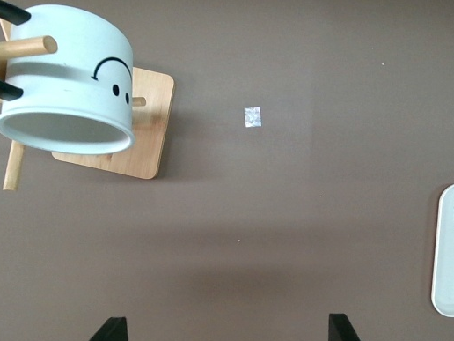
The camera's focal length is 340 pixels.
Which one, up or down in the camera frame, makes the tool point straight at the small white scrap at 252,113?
up
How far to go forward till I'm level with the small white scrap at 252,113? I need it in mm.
373 mm
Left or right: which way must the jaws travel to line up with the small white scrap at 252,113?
right
